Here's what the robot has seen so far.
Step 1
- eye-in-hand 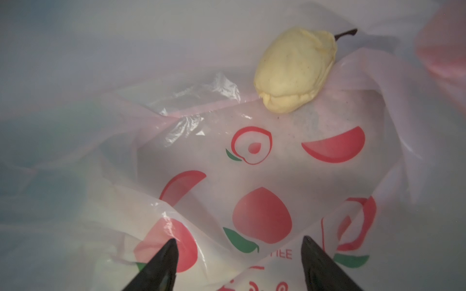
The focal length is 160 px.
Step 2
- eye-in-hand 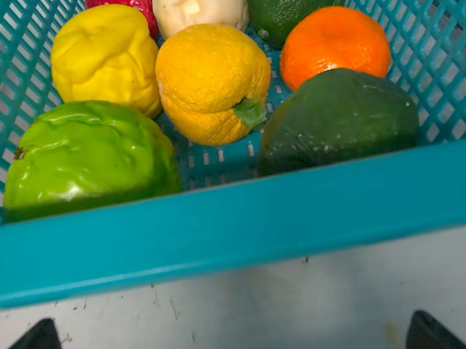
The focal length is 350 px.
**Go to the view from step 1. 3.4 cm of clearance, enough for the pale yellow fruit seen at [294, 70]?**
No

